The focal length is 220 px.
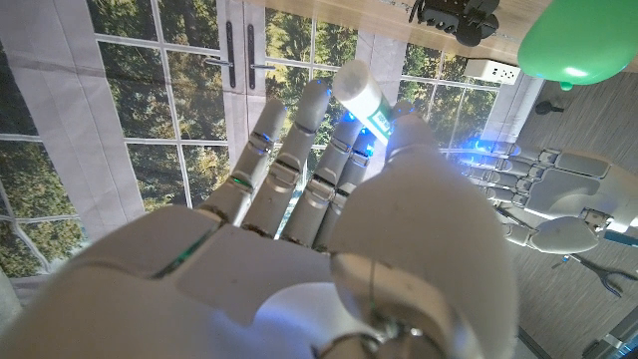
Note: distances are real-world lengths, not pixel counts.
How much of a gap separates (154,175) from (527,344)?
251.7 cm

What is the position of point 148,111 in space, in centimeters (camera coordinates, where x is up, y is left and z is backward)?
(16.2, 40.1, -51.1)

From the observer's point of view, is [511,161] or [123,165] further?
[123,165]

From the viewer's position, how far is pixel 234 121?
0.566 m

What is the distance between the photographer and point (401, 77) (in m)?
0.629

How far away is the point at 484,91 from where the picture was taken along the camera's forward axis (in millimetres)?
725

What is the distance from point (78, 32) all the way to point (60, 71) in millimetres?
84

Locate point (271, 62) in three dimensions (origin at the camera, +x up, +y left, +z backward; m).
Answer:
(0.275, 0.122, -0.530)

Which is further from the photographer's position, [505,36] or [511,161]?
[505,36]

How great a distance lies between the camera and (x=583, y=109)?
1418 millimetres

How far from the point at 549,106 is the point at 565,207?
1.877m

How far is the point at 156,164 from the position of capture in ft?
1.854

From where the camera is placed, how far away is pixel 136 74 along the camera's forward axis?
1.567 feet

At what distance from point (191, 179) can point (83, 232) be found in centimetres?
31.7

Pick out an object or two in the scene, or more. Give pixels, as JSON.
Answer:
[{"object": "marker", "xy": [363, 94]}]

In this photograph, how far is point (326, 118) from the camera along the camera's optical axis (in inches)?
24.39

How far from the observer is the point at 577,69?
17.1 cm

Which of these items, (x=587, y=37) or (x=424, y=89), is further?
(x=424, y=89)
